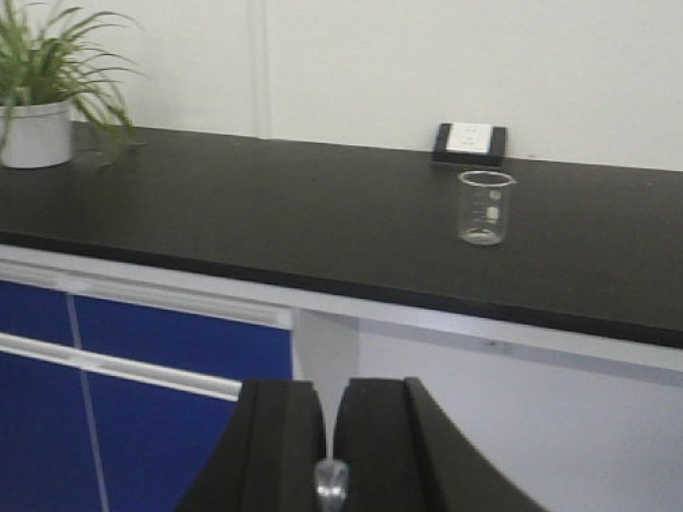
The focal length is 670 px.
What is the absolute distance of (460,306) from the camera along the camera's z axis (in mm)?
816

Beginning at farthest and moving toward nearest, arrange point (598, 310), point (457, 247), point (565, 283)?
1. point (457, 247)
2. point (565, 283)
3. point (598, 310)

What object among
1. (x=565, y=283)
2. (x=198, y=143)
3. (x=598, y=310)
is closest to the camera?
(x=598, y=310)

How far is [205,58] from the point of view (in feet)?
5.194

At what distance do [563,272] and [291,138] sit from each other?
0.876 metres

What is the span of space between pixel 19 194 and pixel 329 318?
0.597 metres

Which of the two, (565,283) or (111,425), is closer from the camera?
(565,283)

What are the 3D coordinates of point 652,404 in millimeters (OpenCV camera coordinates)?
(531, 255, 1154)

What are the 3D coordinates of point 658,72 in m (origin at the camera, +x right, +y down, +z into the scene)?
(0.614, -0.358, 1.305)

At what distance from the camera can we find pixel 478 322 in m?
0.816

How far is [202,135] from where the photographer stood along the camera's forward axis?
1.632 meters

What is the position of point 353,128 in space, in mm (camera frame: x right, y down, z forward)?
(29, -296, 1538)

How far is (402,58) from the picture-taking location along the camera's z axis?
1441 millimetres

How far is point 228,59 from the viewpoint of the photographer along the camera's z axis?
5.140ft

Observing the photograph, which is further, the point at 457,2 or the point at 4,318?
the point at 457,2

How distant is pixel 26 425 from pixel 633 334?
101.8 centimetres

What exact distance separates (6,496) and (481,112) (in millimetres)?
1241

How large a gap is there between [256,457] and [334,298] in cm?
78.0

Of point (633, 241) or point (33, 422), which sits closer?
point (633, 241)

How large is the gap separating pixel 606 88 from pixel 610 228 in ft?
1.436

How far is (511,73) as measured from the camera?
1.386 meters

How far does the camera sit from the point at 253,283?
2.960 ft

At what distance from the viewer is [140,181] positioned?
1.257 m
